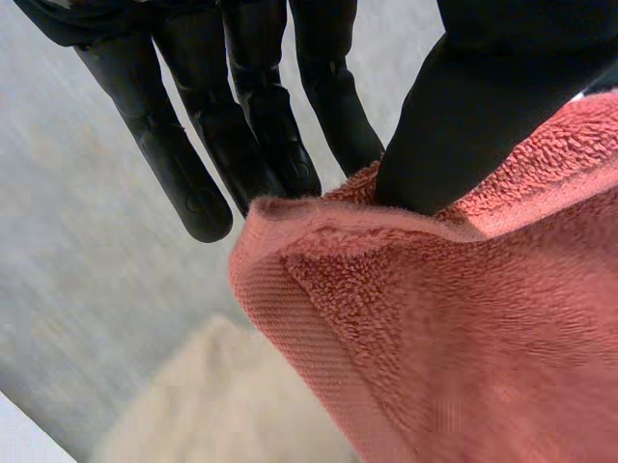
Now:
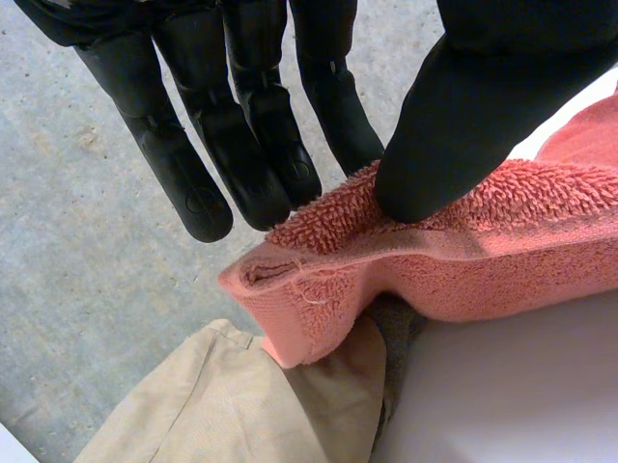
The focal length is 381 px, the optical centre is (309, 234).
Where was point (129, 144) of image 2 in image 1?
[132, 152]
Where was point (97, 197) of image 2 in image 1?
[101, 202]
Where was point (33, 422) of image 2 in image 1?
[47, 406]
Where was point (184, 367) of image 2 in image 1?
[198, 361]
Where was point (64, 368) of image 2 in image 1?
[74, 359]
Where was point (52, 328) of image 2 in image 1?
[63, 323]
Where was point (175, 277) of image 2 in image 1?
[175, 275]
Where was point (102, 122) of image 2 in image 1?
[106, 132]
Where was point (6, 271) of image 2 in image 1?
[17, 272]
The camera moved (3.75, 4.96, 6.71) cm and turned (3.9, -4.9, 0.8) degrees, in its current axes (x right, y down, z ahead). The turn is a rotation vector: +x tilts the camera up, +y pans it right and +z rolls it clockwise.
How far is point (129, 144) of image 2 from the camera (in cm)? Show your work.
In image 1: (132, 152)
Lens distortion: small
Corrected for the turn = (132, 152) rotated by (-3.9, 4.9, -0.8) degrees = (171, 183)
Parallax in x = 171 - 129 = 42 px
Pixels from centre = 171 - 309 = -138 px
Depth = (focal length * move right - pixels from centre * move ahead) / parallax = (381 * 3.75 - (-138) * 6.71) / 42 = (1428.75 - (-925.98)) / 42 = 2354.73 / 42 = 56.1 cm
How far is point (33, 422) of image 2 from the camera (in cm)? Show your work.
In image 1: (47, 406)
Lens distortion: small
Corrected for the turn = (47, 406) rotated by (-3.9, 4.9, -0.8) degrees = (87, 431)
Parallax in x = 87 - 33 = 54 px
Pixels from centre = 87 - 309 = -222 px
Depth = (focal length * move right - pixels from centre * move ahead) / parallax = (381 * 3.75 - (-222) * 6.71) / 54 = (1428.75 - (-1489.62)) / 54 = 2918.37 / 54 = 54.0 cm
